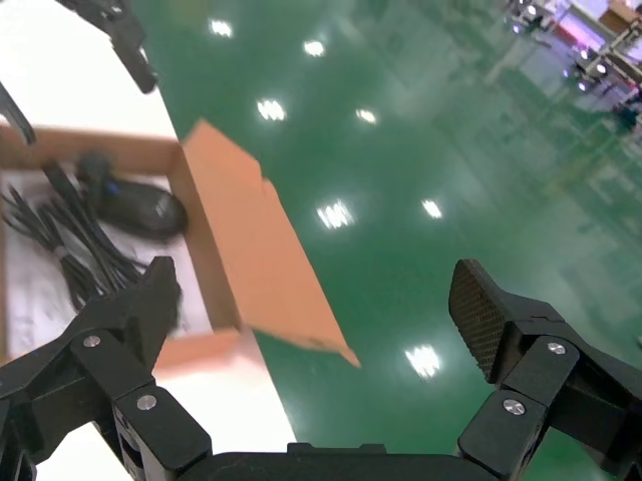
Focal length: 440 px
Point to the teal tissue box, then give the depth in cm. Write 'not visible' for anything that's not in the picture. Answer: not visible
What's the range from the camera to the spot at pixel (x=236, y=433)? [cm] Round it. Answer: Approximately 35 cm.
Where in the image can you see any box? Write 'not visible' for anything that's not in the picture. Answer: (x=209, y=251)
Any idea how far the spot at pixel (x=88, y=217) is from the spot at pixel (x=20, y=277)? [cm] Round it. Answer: approx 8 cm
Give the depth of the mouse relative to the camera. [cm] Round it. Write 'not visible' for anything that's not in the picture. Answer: It's about 41 cm away.
